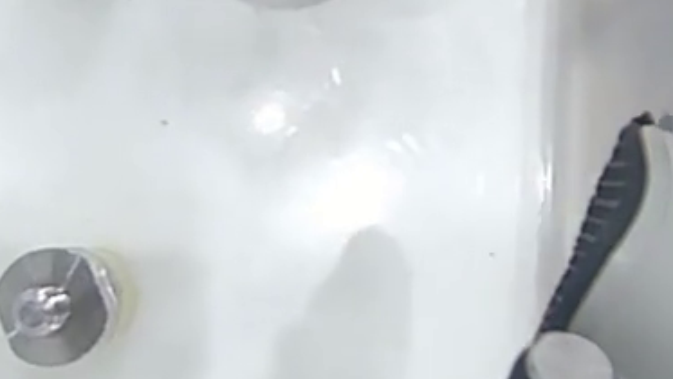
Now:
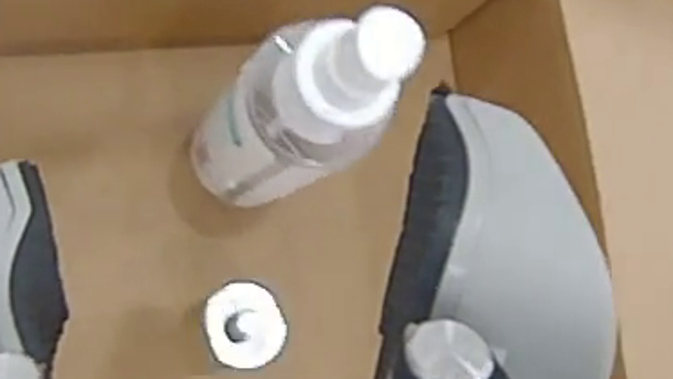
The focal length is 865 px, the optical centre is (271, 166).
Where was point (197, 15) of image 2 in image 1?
out of view
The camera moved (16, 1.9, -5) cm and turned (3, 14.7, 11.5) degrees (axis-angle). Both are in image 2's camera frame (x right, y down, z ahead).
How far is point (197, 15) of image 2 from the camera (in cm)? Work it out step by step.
Match in image 1: out of view, so can't triangulate
Depth by eye ≈ 29.2 cm
